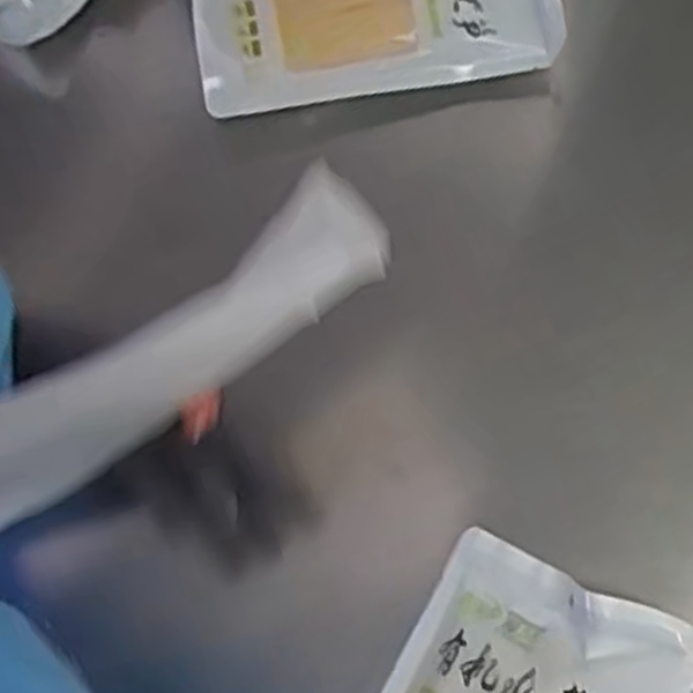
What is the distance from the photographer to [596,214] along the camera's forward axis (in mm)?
917

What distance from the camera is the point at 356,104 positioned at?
2.161 ft

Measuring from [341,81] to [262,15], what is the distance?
0.210 feet

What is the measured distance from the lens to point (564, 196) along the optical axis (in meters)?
0.93

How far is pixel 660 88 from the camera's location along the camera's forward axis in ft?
2.91

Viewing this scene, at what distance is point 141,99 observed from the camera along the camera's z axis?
889mm

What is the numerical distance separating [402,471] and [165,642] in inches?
7.55

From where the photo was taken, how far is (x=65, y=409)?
492 millimetres

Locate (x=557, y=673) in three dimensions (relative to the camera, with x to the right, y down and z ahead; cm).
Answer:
(10.7, 16.7, 44.4)

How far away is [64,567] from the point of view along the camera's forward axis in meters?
0.60

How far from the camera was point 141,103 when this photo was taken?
89.4 centimetres

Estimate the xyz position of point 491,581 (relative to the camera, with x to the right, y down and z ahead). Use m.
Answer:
(0.083, 0.134, 0.505)

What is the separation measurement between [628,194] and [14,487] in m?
0.64

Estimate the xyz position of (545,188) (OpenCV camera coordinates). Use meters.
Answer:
(0.203, -0.155, 0.933)

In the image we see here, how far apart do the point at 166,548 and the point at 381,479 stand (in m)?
0.14

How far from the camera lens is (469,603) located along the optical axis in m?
0.49
